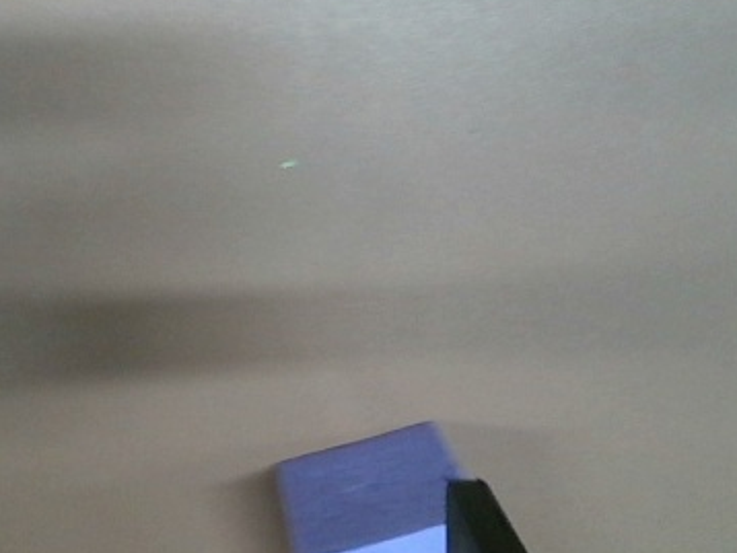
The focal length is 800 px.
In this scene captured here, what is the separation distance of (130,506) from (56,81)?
15.6 cm

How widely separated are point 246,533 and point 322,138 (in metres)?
0.15

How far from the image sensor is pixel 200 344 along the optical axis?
278 mm

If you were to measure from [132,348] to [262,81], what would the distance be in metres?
0.10

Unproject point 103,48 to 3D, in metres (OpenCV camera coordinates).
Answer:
(-0.084, -0.073, 0.241)

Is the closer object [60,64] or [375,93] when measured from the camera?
[60,64]

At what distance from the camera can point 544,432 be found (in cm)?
31.4

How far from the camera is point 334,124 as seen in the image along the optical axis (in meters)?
0.26

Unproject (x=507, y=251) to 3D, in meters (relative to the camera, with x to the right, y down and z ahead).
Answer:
(0.048, -0.009, 0.289)

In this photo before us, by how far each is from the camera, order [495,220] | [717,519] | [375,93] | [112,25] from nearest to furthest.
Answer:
[112,25], [375,93], [495,220], [717,519]

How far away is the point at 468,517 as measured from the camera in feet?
0.46

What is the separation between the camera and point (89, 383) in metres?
0.27

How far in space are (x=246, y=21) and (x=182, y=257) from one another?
0.269 ft

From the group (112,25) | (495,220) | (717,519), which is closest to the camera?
(112,25)

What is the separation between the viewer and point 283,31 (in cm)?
25.1

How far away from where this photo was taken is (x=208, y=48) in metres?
0.25

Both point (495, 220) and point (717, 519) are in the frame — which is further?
point (717, 519)

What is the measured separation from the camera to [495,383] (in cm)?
30.4

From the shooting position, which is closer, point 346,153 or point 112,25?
point 112,25

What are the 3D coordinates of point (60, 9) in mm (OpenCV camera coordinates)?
(-97, -84, 235)

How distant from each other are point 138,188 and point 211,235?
29mm

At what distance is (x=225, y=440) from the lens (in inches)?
11.44

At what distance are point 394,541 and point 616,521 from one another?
120 millimetres
